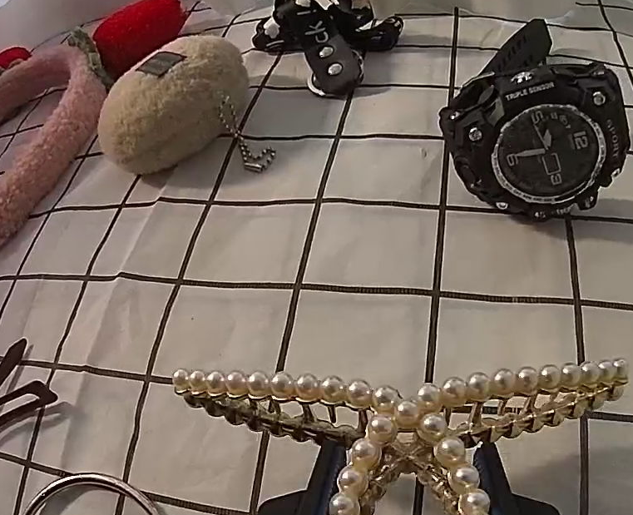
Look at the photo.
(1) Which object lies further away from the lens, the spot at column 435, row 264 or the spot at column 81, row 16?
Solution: spot at column 81, row 16
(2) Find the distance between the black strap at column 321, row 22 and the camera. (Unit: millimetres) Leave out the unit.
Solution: 246
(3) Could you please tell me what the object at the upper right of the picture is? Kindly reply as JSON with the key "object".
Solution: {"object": "wristwatch"}
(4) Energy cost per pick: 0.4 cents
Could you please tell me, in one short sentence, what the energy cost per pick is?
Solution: The energy cost per pick is 0.4 cents.
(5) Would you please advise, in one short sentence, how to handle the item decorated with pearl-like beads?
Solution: Please grip it gently by its sturdy frame so the beads don't get scratched or pulled off.
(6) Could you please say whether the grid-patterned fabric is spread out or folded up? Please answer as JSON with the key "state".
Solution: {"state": "spread out"}
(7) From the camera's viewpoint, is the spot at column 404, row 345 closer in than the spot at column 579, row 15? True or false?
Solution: true
